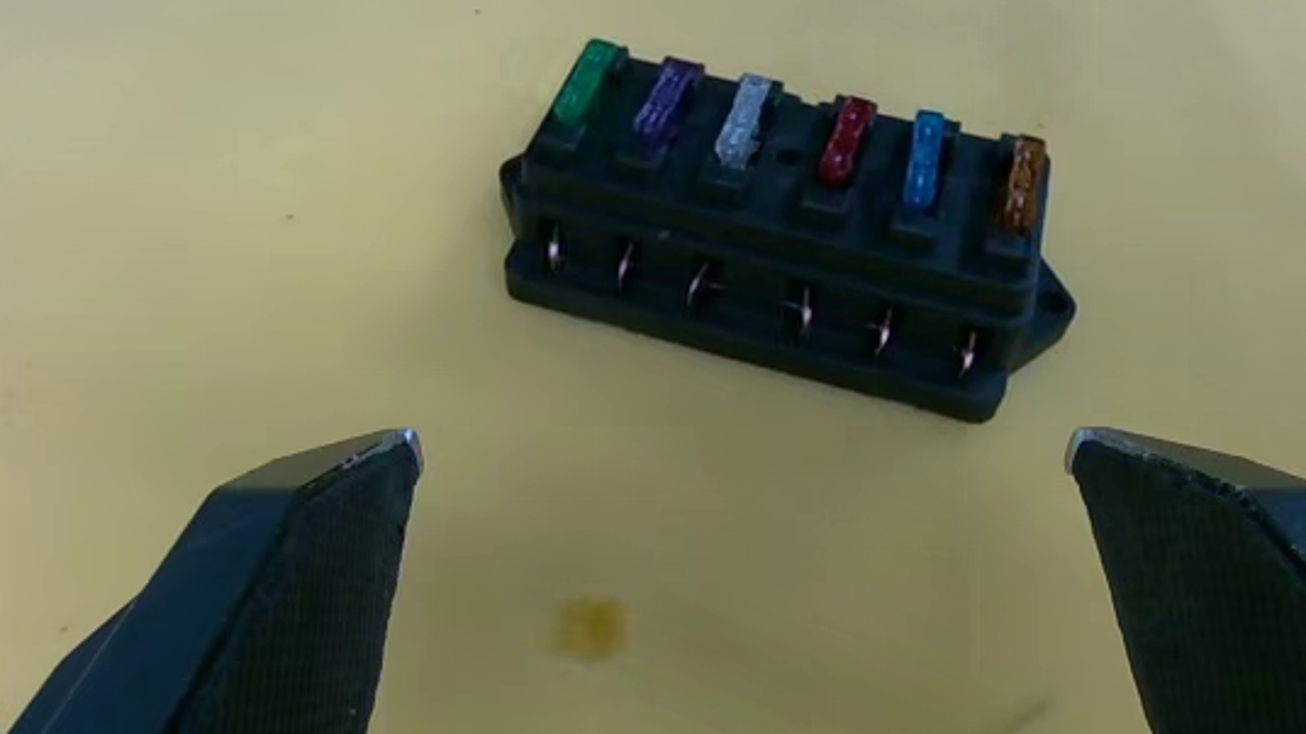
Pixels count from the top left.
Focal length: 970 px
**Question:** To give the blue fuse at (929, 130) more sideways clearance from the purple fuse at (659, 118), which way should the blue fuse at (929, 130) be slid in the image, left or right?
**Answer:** right

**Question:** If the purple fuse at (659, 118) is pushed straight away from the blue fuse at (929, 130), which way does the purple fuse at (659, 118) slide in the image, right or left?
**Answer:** left

